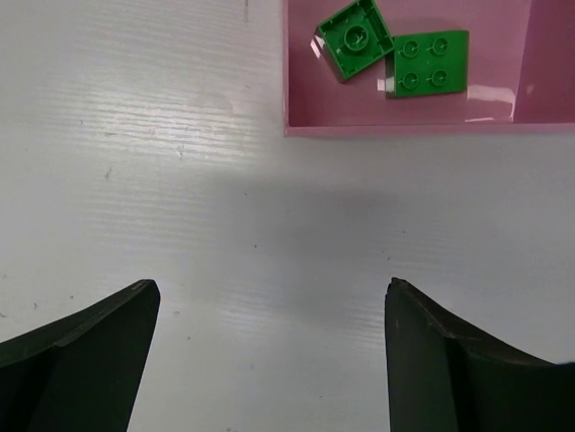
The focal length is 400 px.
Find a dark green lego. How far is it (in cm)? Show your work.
Position in the image: (428, 63)
Edges: (387, 63), (467, 63)
Span in the image = 467 - 387 = 80 px
Real span ≈ 4.4 cm
Distance from the camera = focal length × real span / span in the image = 400 × 4.4 / 80 = 22.0 cm
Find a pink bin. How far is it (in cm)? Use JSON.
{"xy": [529, 63], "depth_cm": 22.9}
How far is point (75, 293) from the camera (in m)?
0.279
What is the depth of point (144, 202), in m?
0.261
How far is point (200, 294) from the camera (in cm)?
27.9
